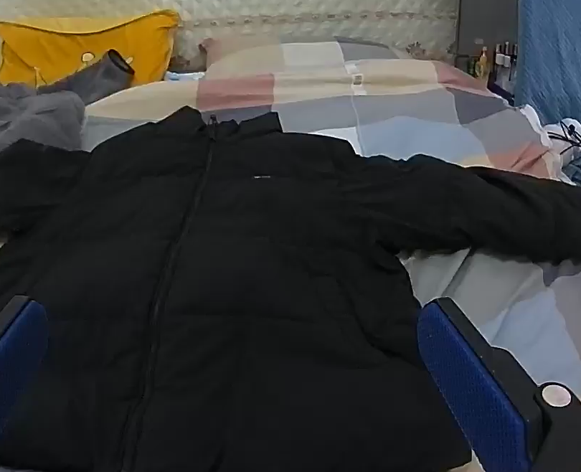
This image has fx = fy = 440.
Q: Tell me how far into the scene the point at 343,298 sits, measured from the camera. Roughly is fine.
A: 19 in
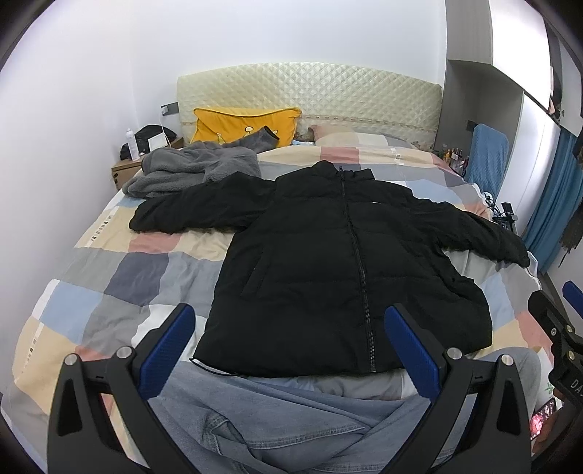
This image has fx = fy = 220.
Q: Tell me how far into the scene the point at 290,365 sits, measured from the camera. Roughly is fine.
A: 11 in
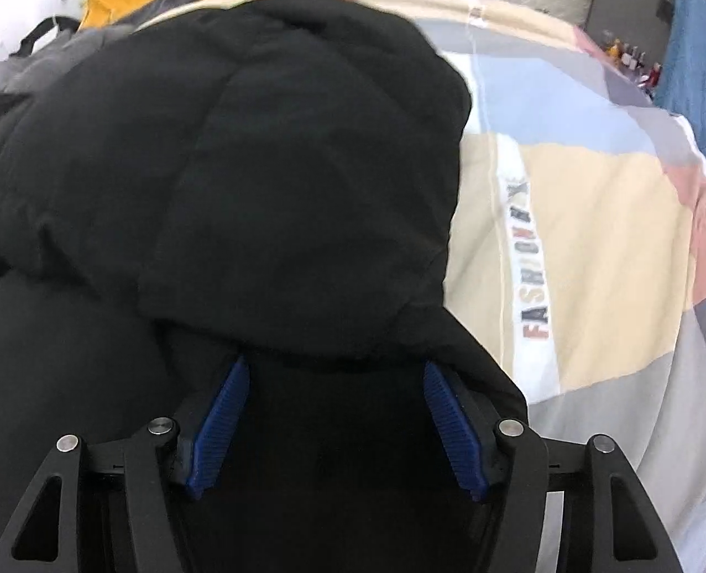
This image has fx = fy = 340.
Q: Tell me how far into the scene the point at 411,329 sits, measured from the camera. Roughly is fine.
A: 4 in
